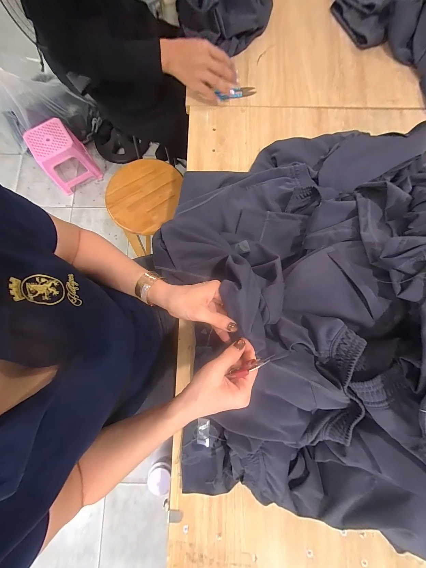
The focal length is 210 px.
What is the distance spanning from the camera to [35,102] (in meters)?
1.062

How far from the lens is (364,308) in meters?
0.310

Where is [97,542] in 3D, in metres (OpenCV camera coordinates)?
(-0.551, 1.233, 0.992)

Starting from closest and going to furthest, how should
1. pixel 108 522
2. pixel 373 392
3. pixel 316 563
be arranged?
1. pixel 373 392
2. pixel 316 563
3. pixel 108 522

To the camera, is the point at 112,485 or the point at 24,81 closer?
the point at 112,485

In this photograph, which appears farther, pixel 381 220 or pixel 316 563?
pixel 316 563

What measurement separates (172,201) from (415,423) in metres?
0.748

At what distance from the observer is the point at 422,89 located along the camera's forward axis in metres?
0.590

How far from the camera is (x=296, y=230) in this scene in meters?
0.453

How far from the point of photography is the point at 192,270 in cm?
38.7

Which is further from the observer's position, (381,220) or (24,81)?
(24,81)

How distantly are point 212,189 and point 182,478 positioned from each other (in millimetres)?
641

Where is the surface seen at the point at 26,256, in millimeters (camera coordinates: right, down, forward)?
(-179, -26, 199)

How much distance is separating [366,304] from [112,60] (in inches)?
31.94

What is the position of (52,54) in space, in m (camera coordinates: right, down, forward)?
(-0.428, -0.612, 0.555)

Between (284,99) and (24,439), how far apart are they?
2.793 feet

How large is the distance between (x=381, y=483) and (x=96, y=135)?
1.926 metres

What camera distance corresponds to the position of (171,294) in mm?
295

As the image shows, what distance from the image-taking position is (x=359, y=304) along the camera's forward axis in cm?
31.3

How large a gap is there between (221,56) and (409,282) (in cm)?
67.0

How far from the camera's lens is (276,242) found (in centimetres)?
46.6

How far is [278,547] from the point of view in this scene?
403 mm

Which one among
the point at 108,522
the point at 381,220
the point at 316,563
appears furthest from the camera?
the point at 108,522
